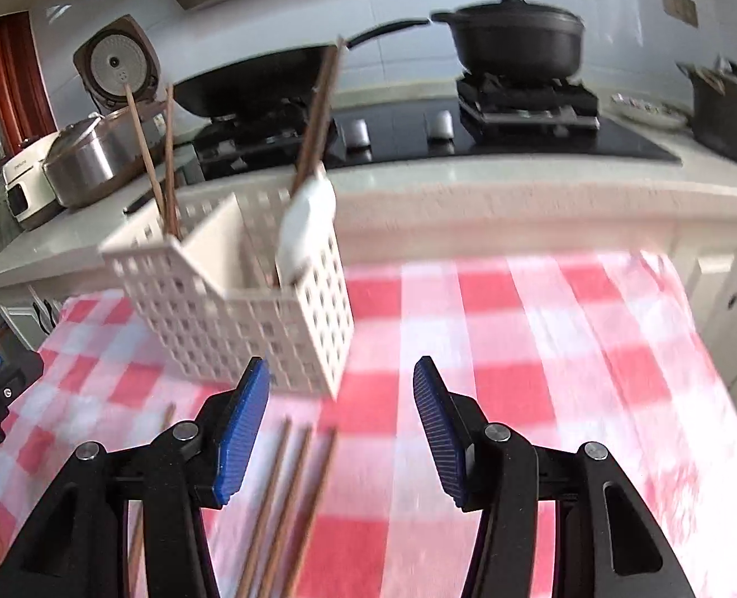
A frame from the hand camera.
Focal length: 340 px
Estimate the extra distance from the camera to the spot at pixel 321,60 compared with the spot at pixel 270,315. 254 mm
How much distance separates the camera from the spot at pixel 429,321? 298 mm
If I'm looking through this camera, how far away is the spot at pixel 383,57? 687 mm
